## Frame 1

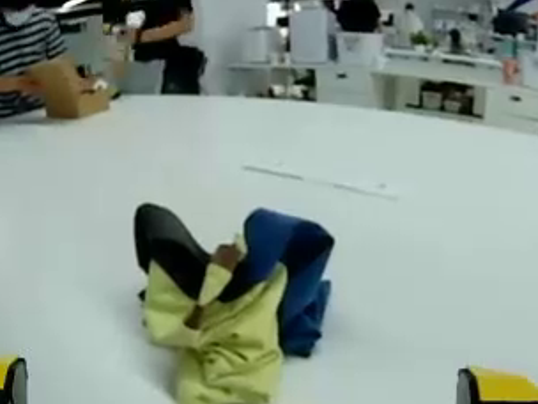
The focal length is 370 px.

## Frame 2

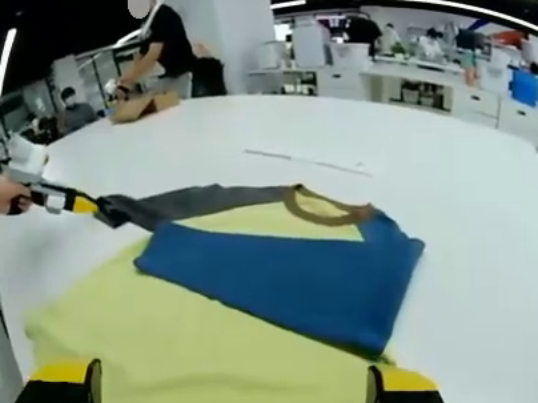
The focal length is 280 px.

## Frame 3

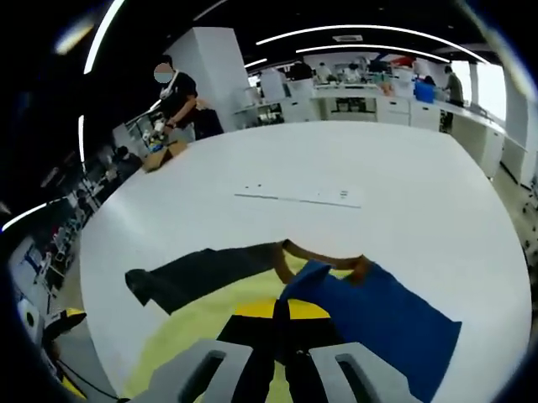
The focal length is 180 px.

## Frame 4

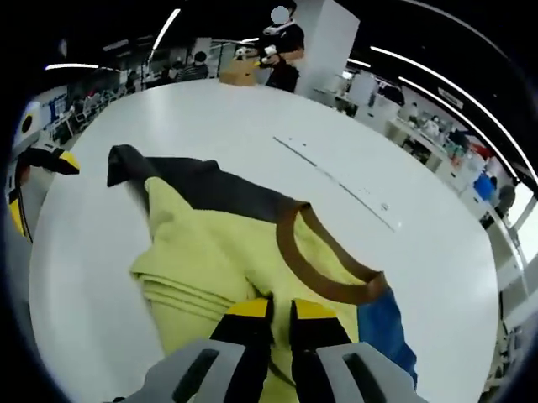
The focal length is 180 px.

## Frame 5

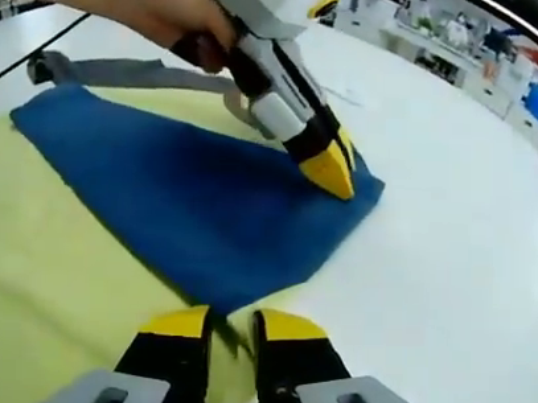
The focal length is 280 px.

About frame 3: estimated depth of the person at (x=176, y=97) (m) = 0.99
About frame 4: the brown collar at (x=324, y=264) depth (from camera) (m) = 0.16
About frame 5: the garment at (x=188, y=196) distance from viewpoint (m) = 0.18
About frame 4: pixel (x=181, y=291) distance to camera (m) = 0.10
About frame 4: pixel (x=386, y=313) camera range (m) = 0.13
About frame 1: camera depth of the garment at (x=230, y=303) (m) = 0.28
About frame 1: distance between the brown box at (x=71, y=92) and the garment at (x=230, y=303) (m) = 1.29
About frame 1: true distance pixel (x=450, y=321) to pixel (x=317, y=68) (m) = 2.38
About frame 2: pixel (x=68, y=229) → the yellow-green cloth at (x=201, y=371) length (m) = 0.41
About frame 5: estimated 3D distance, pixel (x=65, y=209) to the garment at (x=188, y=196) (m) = 0.09
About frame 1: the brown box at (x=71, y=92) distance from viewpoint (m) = 1.24
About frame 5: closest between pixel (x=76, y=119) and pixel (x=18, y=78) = pixel (x=76, y=119)
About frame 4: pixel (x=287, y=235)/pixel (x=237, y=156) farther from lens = pixel (x=237, y=156)
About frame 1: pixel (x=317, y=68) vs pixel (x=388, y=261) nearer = pixel (x=388, y=261)
